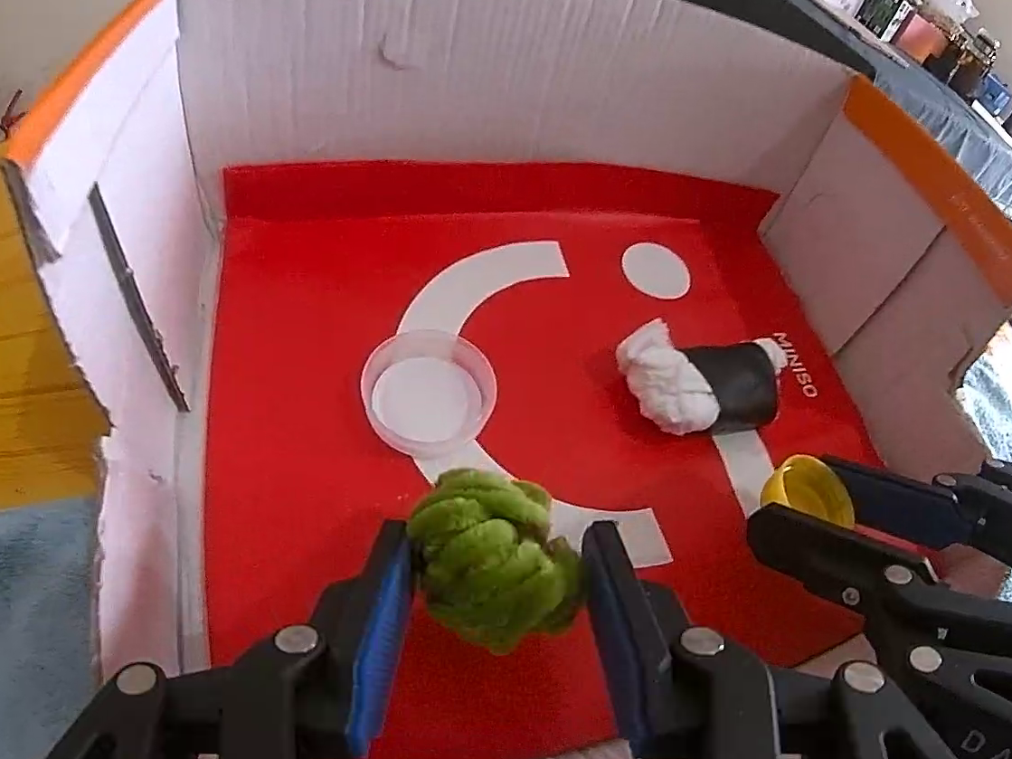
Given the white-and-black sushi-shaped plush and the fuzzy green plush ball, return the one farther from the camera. the white-and-black sushi-shaped plush
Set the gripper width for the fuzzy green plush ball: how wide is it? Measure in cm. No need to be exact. 3 cm
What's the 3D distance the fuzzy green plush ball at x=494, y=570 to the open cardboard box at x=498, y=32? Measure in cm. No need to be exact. 17 cm
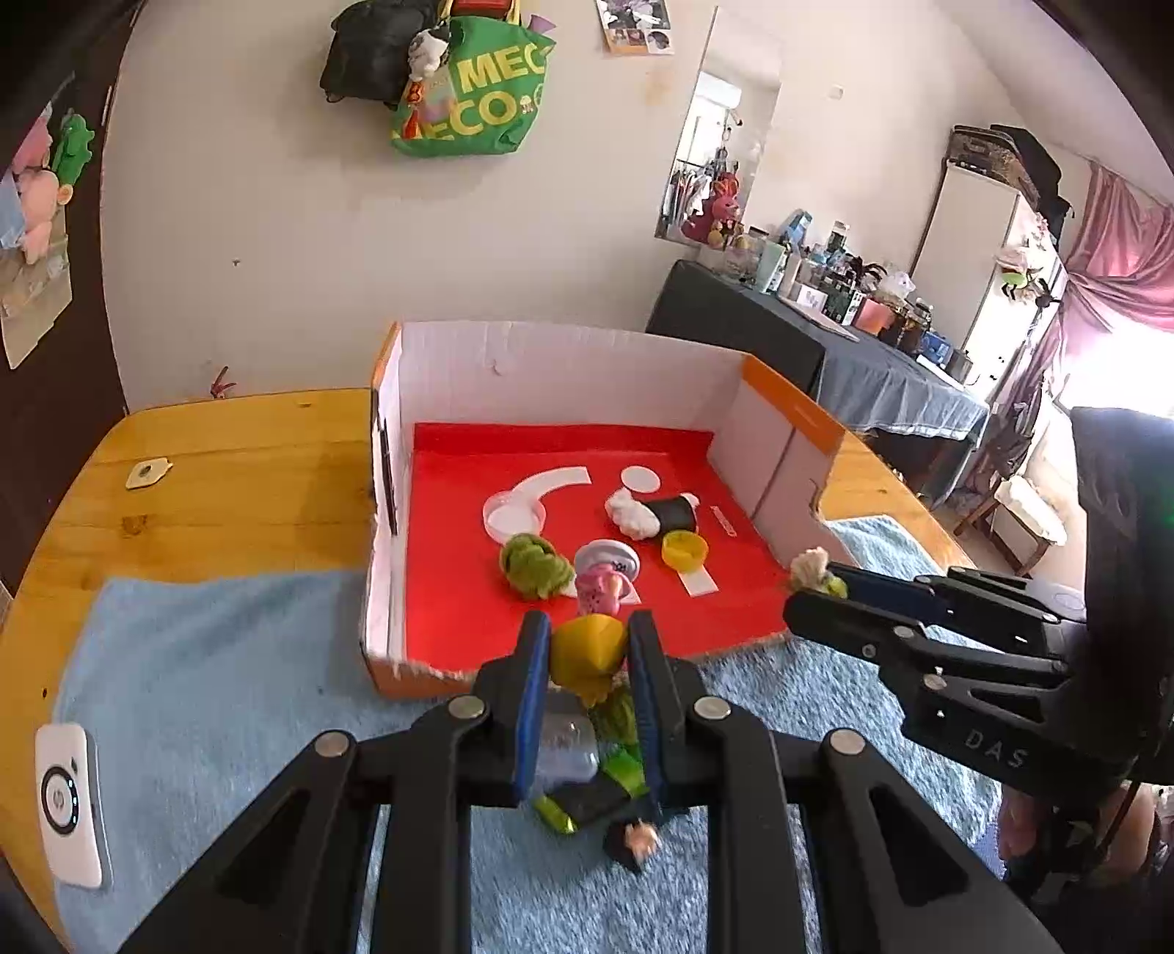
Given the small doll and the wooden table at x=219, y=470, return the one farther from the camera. the wooden table
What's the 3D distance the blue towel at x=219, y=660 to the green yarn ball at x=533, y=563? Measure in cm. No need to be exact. 19 cm
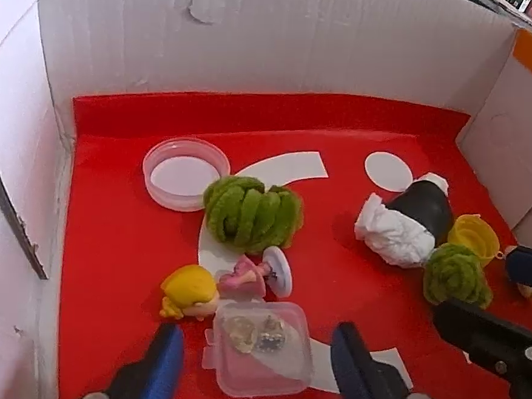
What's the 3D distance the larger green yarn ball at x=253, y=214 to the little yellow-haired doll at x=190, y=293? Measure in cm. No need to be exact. 4 cm
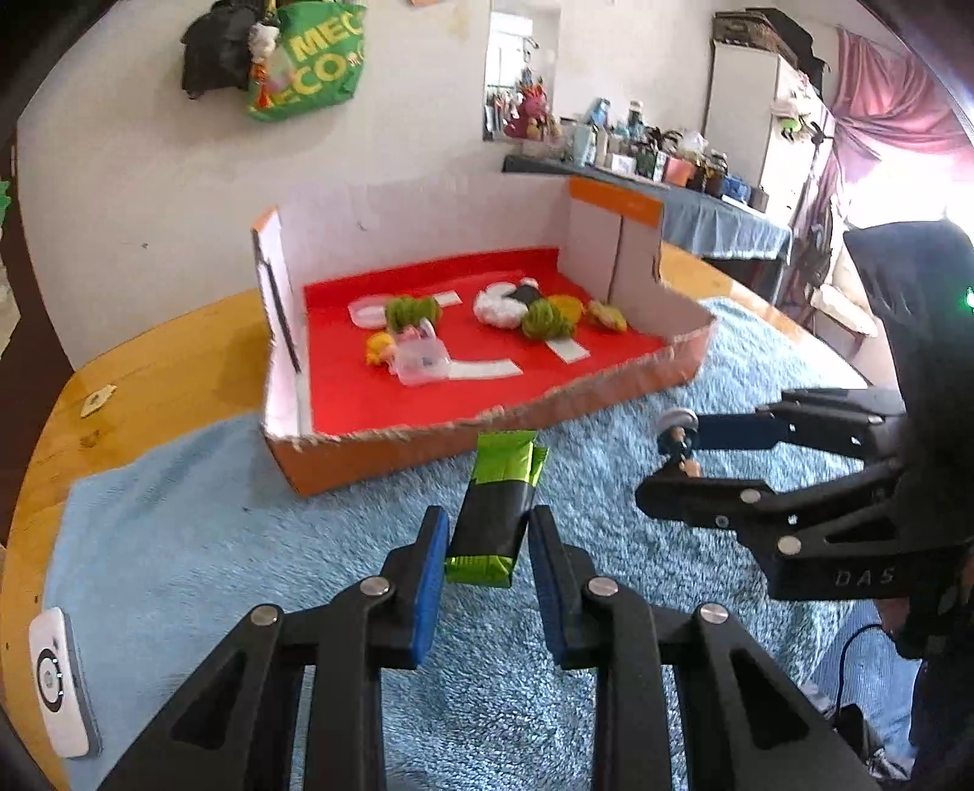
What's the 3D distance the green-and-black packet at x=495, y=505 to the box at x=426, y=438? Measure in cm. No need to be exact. 5 cm
